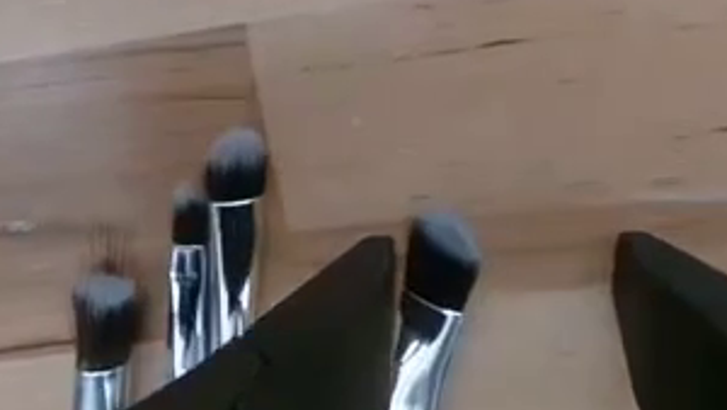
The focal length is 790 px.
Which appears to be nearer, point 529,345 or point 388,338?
point 388,338

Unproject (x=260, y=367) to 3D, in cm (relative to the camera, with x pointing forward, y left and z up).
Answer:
(7.0, 0.9, -1.4)

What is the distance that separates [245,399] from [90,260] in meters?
0.066

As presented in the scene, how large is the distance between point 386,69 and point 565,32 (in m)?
0.025

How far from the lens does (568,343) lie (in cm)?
11.7

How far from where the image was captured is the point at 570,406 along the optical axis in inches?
4.72

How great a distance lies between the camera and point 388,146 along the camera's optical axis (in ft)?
0.361

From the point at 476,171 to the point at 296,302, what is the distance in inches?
1.46

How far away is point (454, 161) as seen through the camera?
0.109m

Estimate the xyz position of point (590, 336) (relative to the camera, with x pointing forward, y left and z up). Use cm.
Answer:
(11.6, -3.4, -1.9)

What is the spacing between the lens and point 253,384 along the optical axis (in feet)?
0.220

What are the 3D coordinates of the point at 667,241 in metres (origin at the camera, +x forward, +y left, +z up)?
(0.109, -0.044, -0.005)

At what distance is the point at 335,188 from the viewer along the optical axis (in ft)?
0.371

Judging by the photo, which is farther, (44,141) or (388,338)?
(44,141)

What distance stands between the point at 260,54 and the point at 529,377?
6.2 cm

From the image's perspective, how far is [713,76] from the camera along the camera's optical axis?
0.329 ft

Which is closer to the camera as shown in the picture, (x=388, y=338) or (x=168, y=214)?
(x=388, y=338)

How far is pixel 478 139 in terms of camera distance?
10.8cm

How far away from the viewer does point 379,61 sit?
106 mm

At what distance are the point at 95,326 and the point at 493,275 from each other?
6.0 centimetres

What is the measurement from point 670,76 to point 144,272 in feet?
0.266
